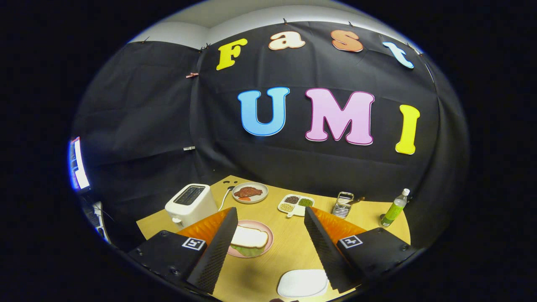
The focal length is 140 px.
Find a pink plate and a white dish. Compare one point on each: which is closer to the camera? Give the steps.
Pink plate: pixel (250, 223), depth ~ 46.5 cm
White dish: pixel (256, 198), depth ~ 69.3 cm
Compare the depths: 46.5 < 69.3
Closer: pink plate
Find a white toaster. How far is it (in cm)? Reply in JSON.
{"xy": [191, 206], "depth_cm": 36.9}
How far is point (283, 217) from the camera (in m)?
0.544
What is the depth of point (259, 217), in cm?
55.1
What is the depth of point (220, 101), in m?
0.884
